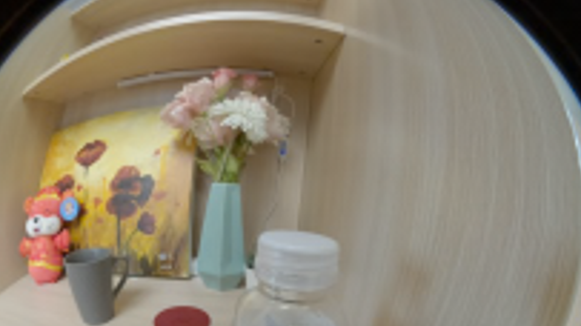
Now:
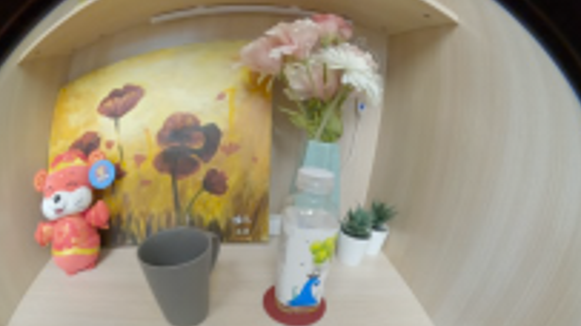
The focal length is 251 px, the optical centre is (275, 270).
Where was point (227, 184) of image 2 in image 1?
[155, 225]
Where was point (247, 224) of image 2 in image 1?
[170, 261]
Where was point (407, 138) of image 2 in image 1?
[316, 173]
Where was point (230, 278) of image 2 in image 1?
[142, 300]
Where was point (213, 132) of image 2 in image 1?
[148, 182]
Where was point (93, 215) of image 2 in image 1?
[59, 240]
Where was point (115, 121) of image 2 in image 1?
[86, 169]
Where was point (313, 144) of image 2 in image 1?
[214, 186]
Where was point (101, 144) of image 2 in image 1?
[74, 186]
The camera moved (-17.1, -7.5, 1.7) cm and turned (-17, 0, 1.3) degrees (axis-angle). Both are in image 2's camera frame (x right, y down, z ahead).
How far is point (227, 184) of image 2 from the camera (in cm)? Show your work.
Match in image 1: (155, 225)
Lens distortion: too large to triangulate
Estimated depth ~ 41.3 cm
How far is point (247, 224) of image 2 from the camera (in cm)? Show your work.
Match in image 1: (170, 261)
Lens distortion: too large to triangulate
Estimated depth ~ 44.8 cm
